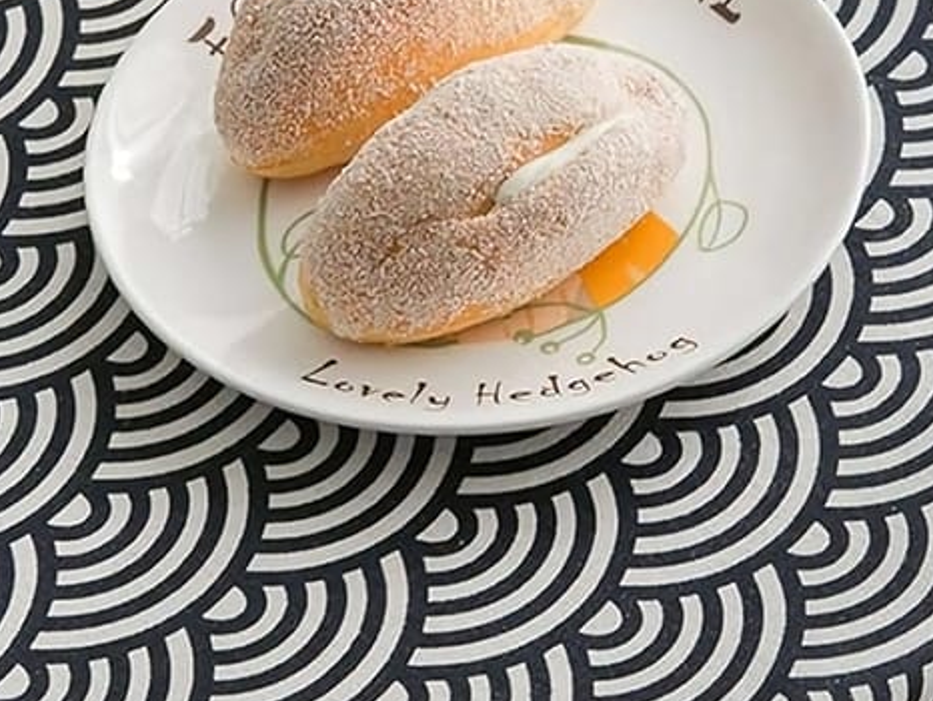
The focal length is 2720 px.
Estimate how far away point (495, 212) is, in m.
0.81
